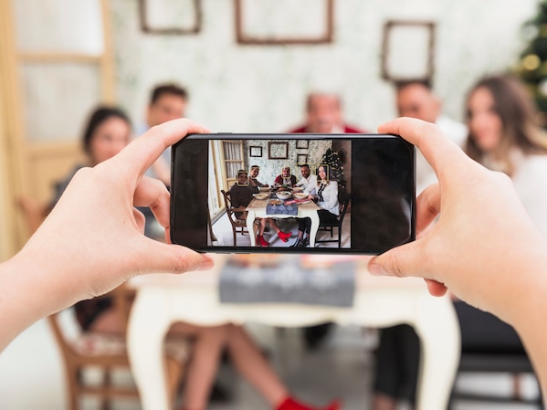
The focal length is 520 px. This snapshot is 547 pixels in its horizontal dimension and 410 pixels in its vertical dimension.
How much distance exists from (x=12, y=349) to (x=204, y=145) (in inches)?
93.1

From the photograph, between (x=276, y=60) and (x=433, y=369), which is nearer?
(x=433, y=369)

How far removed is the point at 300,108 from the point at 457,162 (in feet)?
11.4

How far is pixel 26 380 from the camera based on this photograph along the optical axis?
2343 millimetres

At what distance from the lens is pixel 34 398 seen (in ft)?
7.20

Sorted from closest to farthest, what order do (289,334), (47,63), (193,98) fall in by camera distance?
1. (289,334)
2. (47,63)
3. (193,98)

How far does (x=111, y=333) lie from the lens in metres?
1.85

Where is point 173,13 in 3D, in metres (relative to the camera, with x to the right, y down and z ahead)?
(-0.76, -1.44, 3.92)

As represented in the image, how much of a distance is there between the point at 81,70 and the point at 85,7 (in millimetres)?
440

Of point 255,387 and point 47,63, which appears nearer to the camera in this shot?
point 255,387

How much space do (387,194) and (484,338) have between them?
3.79ft

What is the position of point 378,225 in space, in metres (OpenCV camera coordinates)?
(0.15, 0.03, 0.75)

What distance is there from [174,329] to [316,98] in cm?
163

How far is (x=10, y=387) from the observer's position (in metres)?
2.27

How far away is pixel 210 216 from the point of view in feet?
2.48

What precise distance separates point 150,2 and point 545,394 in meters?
3.99

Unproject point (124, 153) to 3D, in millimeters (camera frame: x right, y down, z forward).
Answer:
(-200, -69, 699)

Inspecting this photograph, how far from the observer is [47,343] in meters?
2.70

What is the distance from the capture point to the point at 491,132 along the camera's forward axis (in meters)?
2.09

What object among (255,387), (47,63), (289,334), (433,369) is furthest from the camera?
(47,63)

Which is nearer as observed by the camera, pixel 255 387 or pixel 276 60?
pixel 255 387

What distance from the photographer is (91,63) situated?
12.3ft

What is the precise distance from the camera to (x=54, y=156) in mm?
3492
